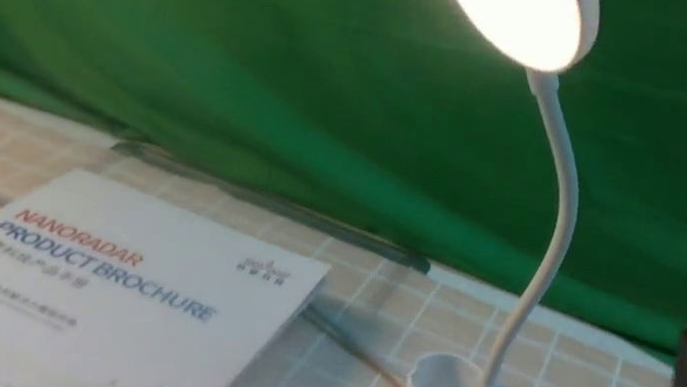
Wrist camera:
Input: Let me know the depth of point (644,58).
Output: 23.8 in
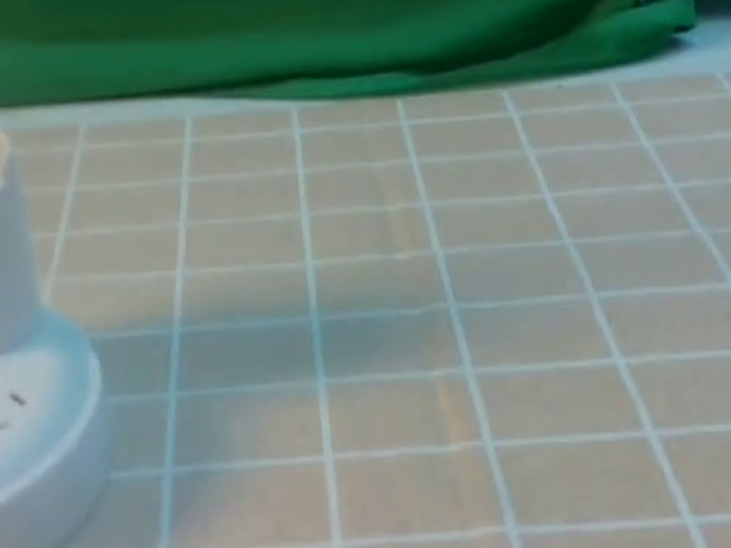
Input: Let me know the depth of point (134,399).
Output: 17.2 in
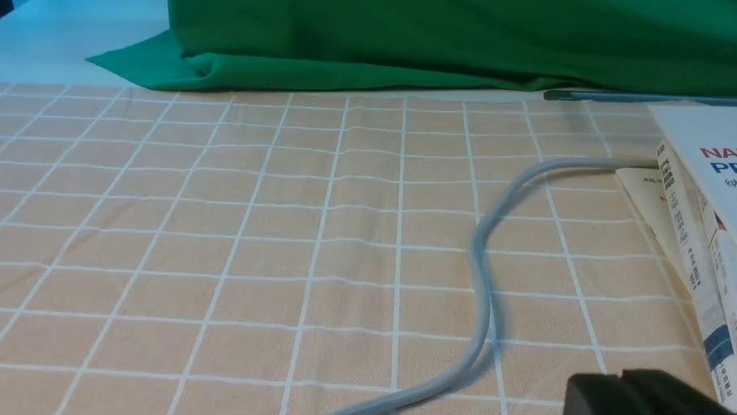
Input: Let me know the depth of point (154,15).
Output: 27.5 in
